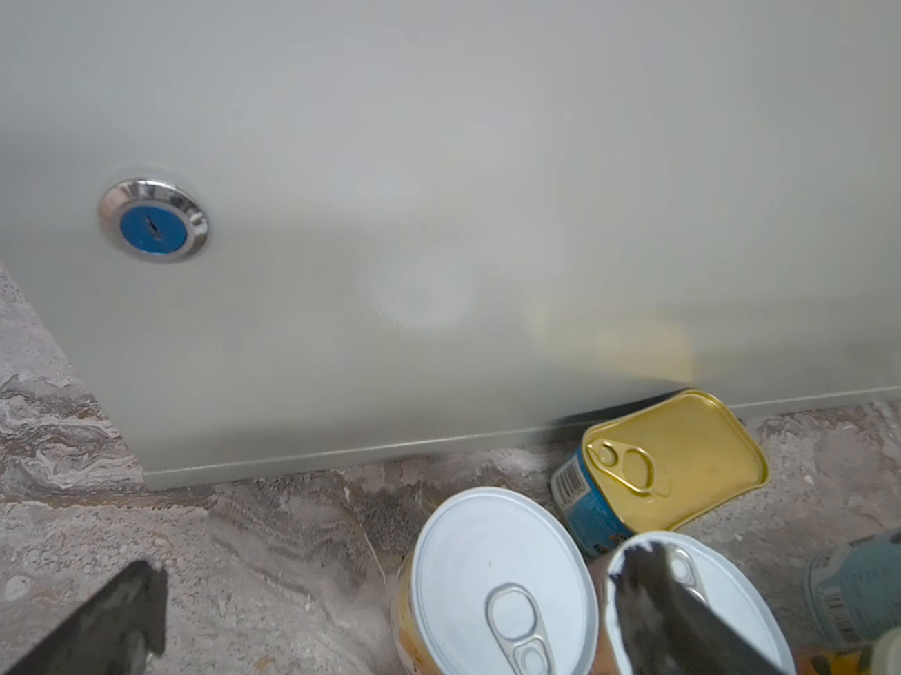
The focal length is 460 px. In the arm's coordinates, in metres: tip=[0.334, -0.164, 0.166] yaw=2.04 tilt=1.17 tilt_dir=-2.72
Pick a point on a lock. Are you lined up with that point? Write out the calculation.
Lock: pixel (152, 220)
Going straight down, the gripper lands at: (341, 668)
Error right in the image: about -0.061 m
Error up in the image: about 0.074 m
Image right, in the arm's axes = (cos(yaw), sin(yaw)) = (cos(2.04), sin(2.04)) = (-0.452, 0.892)
Image up, in the arm's axes = (-sin(yaw), cos(yaw)) = (-0.892, -0.452)
Move = error right * image right + error up * image up = -0.061 * (-0.452, 0.892) + 0.074 * (-0.892, -0.452) = (-0.038, -0.088) m
Goal = tip + move = (0.334, -0.164) + (-0.038, -0.088) = (0.296, -0.252) m
Distance to move = sqrt((-0.038)^2 + (-0.088)^2) = 0.096 m
Lined up (within 0.02 m)? 0.096 >= 0.02, so no
